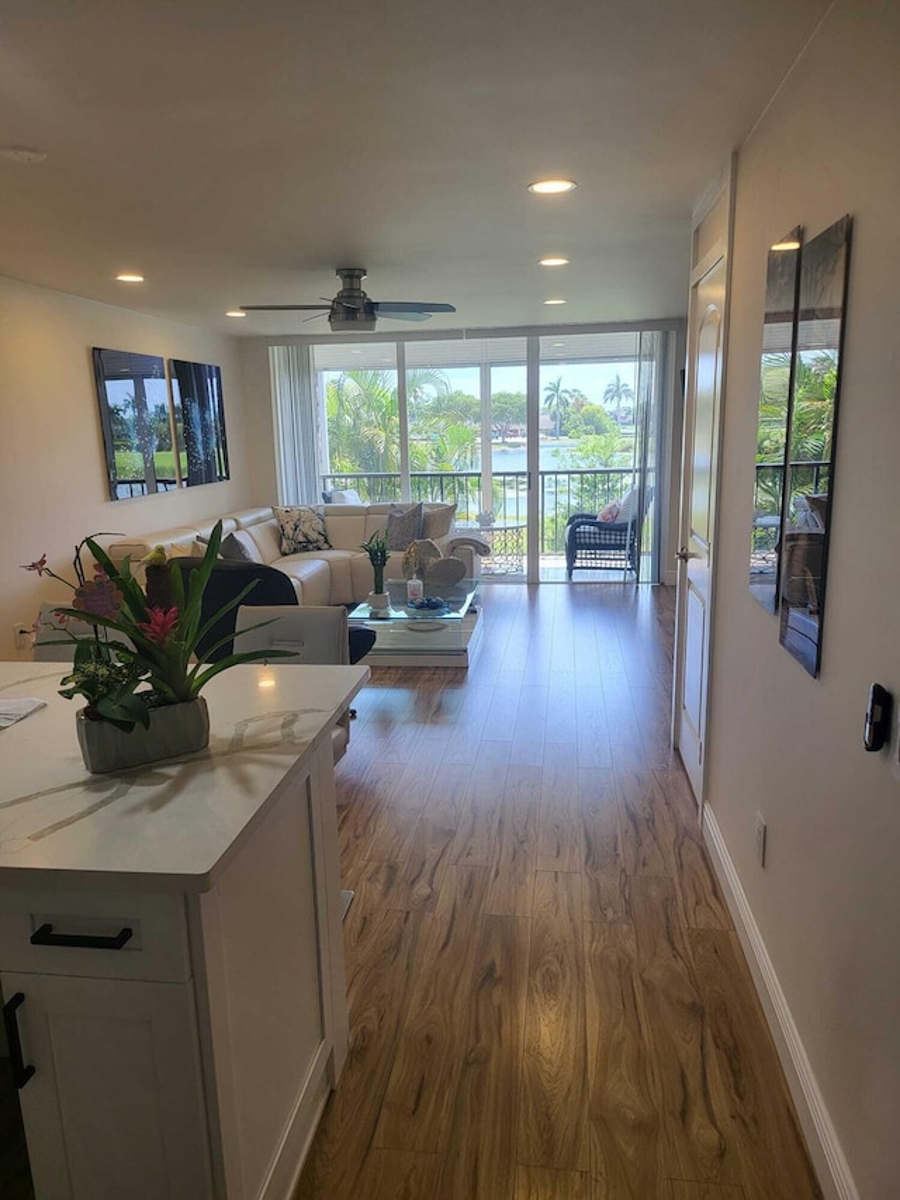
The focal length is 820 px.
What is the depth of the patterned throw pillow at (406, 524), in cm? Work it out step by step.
Edge pixels: (403, 504), (403, 552)
Actual size ≈ 40.0 cm
Size in the image = 552 - 504 = 48 px
Depth = focal length · actual size / size in the image = 820 · 40.0 / 48 = 683.3 cm
